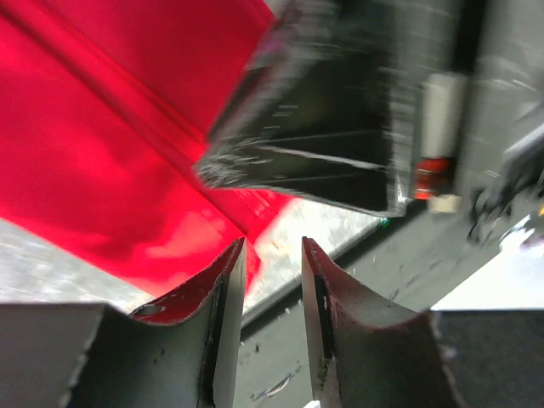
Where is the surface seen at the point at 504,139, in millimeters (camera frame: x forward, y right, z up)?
(75, 52, 15)

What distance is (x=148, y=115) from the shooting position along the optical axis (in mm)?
163

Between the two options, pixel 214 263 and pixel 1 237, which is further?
pixel 1 237

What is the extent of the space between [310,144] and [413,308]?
0.268 m

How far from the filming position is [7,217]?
0.157 metres

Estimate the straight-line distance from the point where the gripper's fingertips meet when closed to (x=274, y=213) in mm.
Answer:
65

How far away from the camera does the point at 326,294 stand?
86mm

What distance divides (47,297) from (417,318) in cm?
20.8

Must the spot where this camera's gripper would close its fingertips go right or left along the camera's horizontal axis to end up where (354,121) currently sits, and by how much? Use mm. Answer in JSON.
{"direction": "right", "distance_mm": 25}

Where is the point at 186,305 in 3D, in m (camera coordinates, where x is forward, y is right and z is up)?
(0.078, -0.021, -0.023)

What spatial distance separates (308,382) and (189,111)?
25.5 cm

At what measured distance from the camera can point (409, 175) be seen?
3.87 inches

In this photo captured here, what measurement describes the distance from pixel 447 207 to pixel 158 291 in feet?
0.561

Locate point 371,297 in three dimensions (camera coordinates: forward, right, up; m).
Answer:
(0.084, 0.024, -0.023)

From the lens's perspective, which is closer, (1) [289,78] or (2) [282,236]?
(1) [289,78]

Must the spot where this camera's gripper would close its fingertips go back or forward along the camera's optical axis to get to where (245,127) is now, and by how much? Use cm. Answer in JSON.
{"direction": "back", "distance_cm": 4.0}

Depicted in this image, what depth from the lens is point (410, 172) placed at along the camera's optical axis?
3.81 inches

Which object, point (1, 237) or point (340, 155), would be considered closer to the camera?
point (340, 155)

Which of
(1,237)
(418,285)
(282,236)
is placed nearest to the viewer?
(1,237)

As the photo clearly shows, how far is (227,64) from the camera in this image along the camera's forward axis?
16.8 centimetres

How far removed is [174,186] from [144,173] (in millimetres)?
17

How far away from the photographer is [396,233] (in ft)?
0.902

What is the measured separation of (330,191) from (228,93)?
87 mm

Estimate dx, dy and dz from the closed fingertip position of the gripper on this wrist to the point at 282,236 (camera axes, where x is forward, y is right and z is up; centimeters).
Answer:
(8.1, 0.6, -0.3)

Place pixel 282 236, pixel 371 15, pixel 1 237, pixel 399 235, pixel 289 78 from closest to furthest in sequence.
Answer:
pixel 371 15 → pixel 289 78 → pixel 1 237 → pixel 282 236 → pixel 399 235

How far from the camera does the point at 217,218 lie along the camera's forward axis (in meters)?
0.199

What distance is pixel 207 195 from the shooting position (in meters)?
0.190
